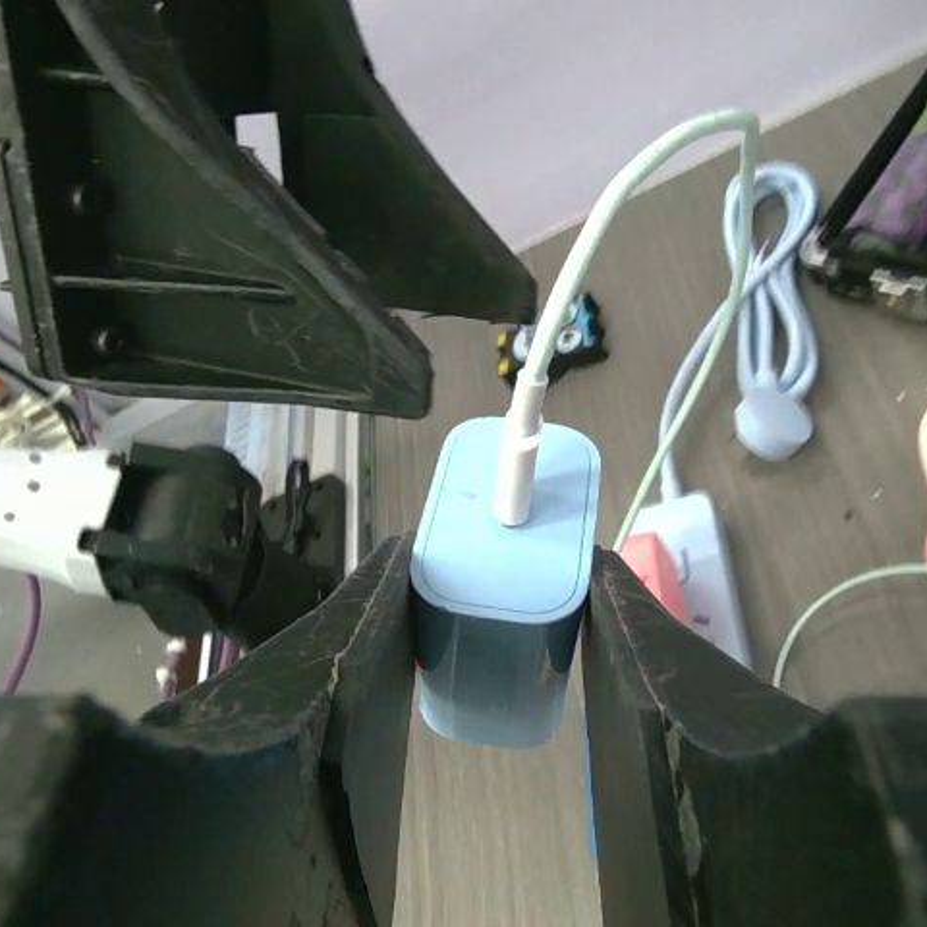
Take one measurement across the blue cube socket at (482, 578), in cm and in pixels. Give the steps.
Actual size ≈ 2.7 cm
Edges: (410, 566), (585, 596)
Apparent size = √((585 - 410)² + (596 - 566)²) = 178 px
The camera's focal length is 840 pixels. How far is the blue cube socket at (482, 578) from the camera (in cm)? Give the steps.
Depth = focal length × actual size / apparent size = 840 × 2.7 / 178 = 12.7 cm
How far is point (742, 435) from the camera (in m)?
0.411
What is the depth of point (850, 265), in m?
0.425
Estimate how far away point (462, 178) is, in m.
0.648
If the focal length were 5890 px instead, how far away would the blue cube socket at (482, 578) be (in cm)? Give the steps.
Depth = focal length × actual size / apparent size = 5890 × 2.7 / 178 = 89.3 cm
